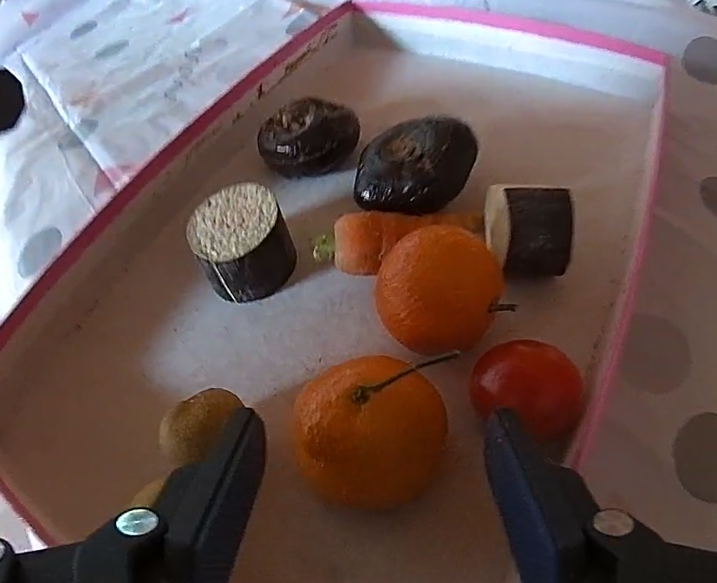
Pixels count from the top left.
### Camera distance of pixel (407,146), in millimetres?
~189 millimetres.

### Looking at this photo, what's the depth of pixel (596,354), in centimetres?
~15.4 centimetres.

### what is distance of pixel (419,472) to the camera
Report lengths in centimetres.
~12.6 centimetres.

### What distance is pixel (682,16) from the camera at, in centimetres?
~24.2 centimetres.

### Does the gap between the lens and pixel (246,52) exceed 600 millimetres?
No.

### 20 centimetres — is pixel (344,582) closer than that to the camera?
Yes.

